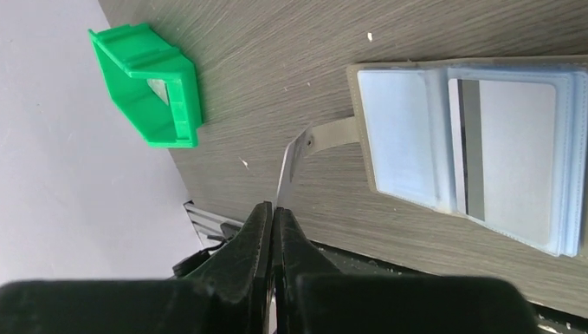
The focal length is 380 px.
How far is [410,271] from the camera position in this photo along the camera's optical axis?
0.323 metres

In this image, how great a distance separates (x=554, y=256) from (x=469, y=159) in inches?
2.92

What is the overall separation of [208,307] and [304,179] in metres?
0.354

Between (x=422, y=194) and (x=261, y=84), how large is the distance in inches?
7.62

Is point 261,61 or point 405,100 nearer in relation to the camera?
point 405,100

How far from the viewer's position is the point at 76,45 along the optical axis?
2.282 feet

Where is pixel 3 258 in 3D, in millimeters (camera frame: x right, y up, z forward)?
(-518, -164, 640)

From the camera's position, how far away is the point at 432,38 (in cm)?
21.4

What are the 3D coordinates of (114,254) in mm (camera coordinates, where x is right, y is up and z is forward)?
(-368, -180, 750)

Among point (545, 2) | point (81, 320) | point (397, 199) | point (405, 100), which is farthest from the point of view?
point (397, 199)

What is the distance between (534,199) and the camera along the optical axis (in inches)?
7.56

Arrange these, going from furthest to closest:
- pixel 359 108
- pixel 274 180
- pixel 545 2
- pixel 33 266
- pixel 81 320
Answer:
pixel 33 266 → pixel 274 180 → pixel 359 108 → pixel 545 2 → pixel 81 320

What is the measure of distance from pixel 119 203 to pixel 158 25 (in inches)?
15.82

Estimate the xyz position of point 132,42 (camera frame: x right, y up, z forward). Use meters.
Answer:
(-0.214, 0.164, 0.489)

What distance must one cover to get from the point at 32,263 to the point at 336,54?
69.5cm

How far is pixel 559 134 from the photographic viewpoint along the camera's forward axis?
169 mm

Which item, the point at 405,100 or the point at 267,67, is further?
the point at 267,67

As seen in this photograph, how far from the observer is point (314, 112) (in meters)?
0.326

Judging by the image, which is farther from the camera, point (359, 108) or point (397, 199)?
point (397, 199)

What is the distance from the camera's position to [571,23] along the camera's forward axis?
0.164m

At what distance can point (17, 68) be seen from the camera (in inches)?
25.37

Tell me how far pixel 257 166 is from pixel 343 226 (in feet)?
0.463

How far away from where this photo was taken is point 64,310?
0.102 feet
